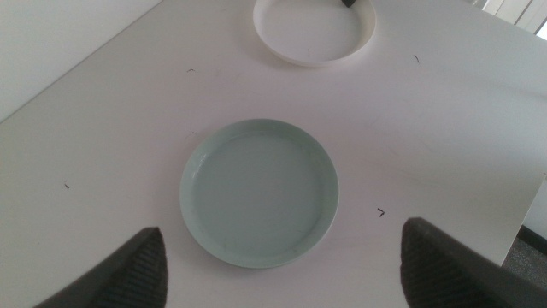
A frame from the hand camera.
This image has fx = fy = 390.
- What distance separates the surface at (x=285, y=283) from the camera?
- 0.427 metres
- How distant is the surface at (x=193, y=293) from the surface at (x=525, y=138)?
- 0.464 metres
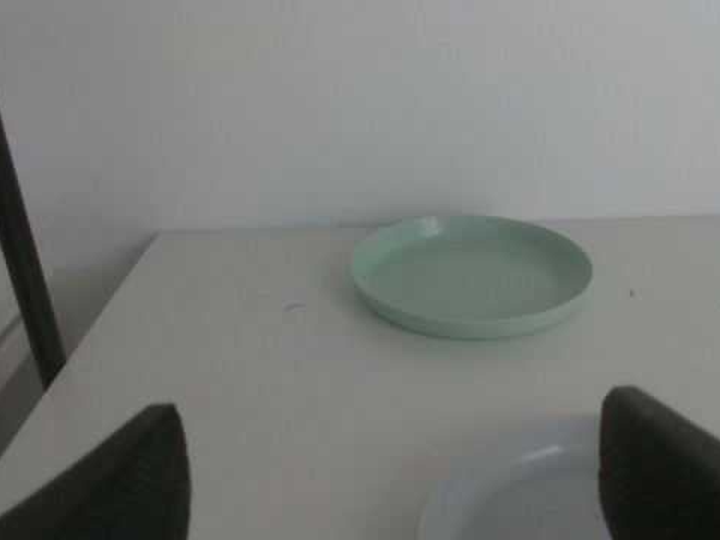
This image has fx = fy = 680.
- What distance separates the surface at (x=132, y=455) from the camera?
- 0.096 metres
- How distant is the surface at (x=132, y=75) from the surface at (x=446, y=254)?
- 0.312 metres
